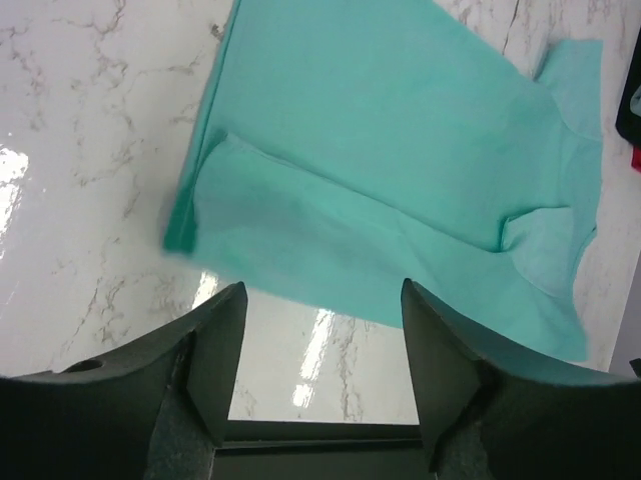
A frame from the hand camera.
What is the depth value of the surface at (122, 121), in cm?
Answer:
25.2 centimeters
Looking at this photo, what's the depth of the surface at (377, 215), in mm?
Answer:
374 millimeters
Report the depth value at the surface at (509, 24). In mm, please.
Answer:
443 millimeters
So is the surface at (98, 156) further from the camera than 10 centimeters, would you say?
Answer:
yes
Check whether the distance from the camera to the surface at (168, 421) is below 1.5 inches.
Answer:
no
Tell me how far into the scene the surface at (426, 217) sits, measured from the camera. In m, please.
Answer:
0.409 meters
